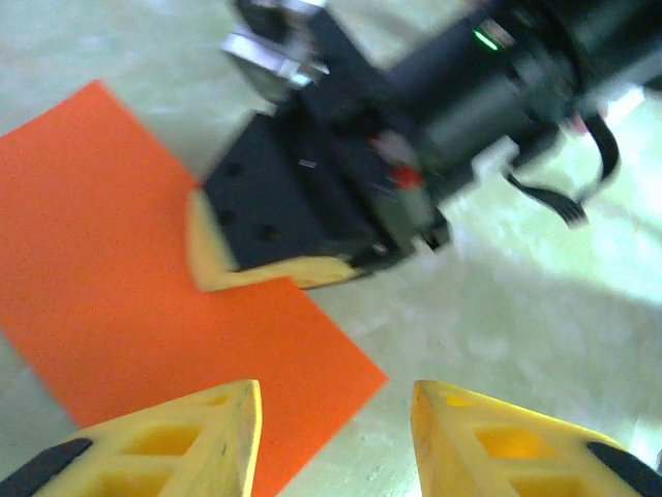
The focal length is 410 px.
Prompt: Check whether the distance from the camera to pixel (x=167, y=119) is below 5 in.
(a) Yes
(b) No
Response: (b)

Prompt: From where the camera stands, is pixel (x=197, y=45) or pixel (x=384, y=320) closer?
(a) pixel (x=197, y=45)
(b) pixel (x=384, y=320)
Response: (b)

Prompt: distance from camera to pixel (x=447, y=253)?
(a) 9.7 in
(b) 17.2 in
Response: (a)

